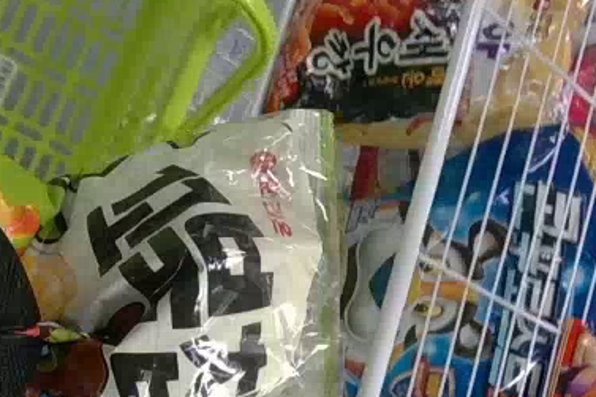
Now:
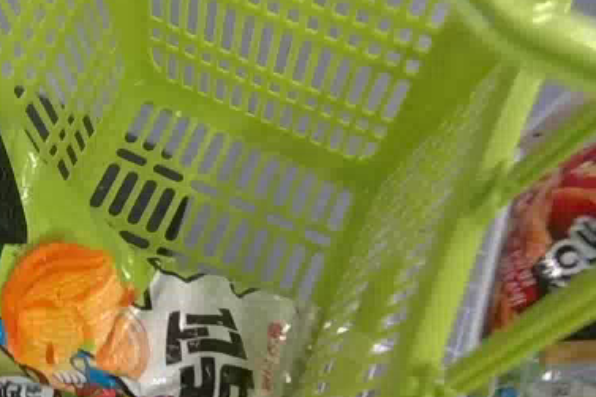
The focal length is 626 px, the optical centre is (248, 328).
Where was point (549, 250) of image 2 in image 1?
[309, 54]
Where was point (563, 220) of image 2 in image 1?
[321, 30]
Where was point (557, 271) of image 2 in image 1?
[313, 72]
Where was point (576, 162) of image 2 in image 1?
out of view
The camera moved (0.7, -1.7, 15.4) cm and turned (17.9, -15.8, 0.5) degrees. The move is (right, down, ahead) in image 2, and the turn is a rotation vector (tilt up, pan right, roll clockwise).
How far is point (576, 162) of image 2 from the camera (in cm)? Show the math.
Match in image 1: out of view, so can't triangulate
Depth ≈ 43.2 cm
